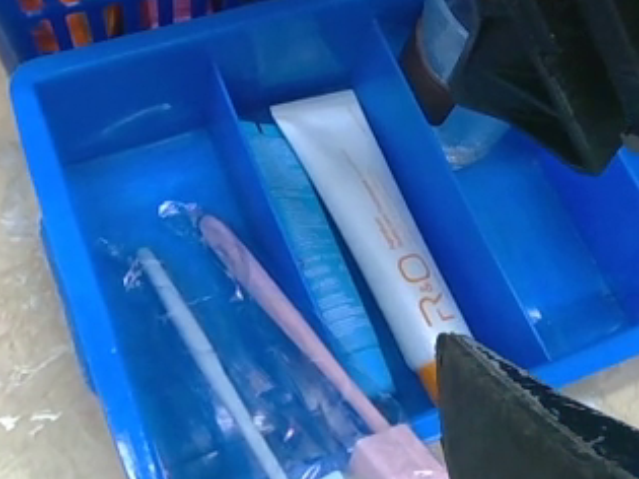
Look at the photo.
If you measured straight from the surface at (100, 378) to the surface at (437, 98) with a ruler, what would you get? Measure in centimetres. Around 19.8 cm, point to point.
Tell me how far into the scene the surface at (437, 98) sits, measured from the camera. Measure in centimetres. Somewhere near 37.0 cm.
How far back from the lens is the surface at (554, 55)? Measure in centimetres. About 23.0 cm.
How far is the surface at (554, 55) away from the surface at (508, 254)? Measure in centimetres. Roughly 19.7 cm in a straight line.
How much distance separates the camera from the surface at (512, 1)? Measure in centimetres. Looks like 21.9 cm.
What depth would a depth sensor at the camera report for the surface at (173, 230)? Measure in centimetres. Approximately 38.4 cm.
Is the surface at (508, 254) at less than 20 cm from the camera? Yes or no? No.
